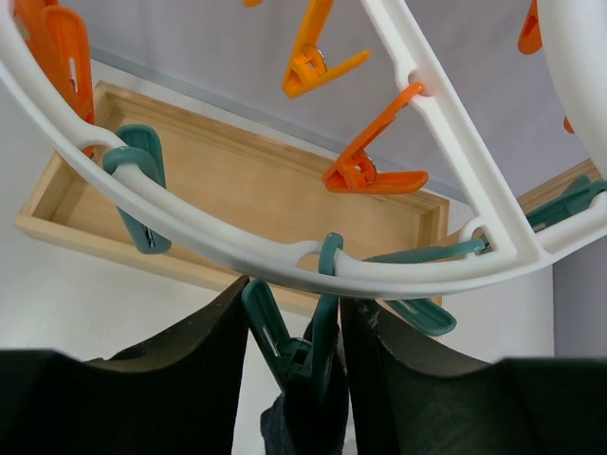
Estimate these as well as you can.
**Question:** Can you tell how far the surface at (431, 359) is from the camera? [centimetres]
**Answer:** Its depth is about 7.0cm.

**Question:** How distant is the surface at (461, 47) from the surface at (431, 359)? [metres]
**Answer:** The distance is about 0.498m.

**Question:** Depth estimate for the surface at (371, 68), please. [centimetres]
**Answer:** 52.0cm, roughly.

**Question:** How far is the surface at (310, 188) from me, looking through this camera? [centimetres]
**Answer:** The depth is 60.7cm.

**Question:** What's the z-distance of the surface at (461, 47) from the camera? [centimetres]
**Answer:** Depth: 46.2cm.

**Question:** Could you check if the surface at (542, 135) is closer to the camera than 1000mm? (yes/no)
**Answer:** yes

